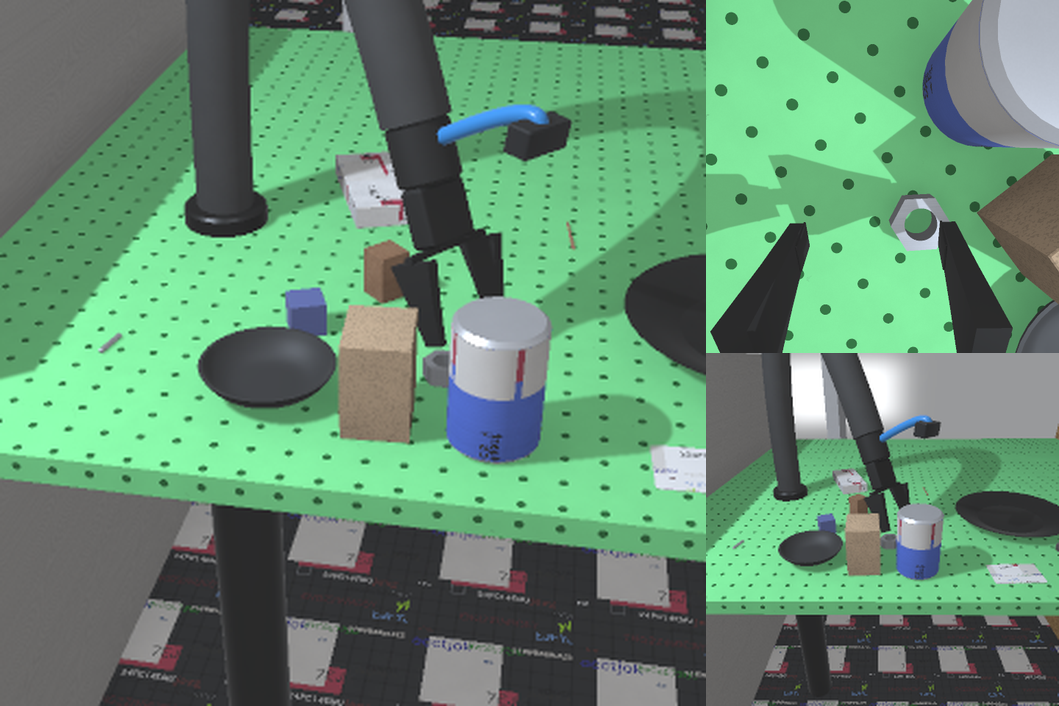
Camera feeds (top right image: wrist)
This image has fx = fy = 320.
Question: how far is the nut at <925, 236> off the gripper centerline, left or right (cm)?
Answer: Looks like 3.2 cm to the right.

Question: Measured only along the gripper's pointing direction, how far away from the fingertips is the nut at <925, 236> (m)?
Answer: 0.018 m along the approach axis.

